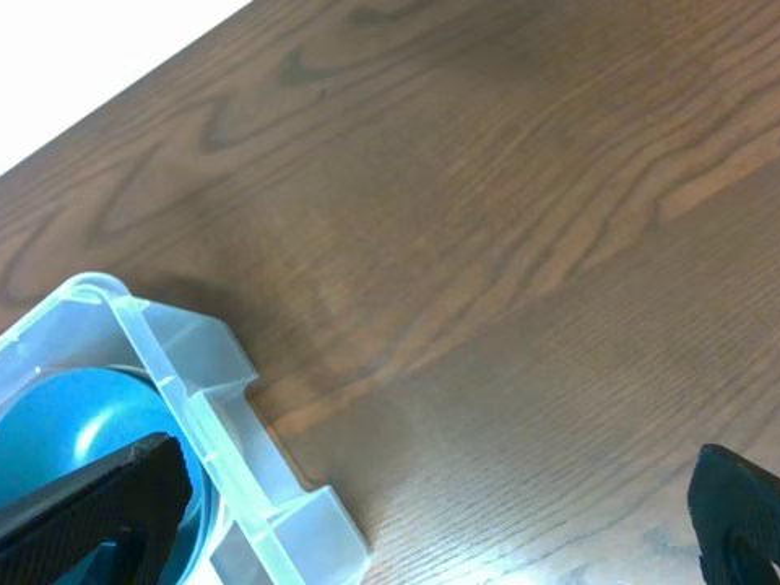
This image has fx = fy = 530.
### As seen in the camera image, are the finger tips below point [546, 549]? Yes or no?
No

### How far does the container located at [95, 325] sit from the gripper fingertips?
13.4 inches

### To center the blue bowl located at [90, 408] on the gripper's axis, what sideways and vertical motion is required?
10.1 inches to the left / 6.8 inches down

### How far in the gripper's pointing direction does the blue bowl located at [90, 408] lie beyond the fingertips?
9.7 inches

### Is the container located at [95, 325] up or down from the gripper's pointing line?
Down

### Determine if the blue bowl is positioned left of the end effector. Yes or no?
Yes

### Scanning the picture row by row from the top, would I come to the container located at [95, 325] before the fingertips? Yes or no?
Yes

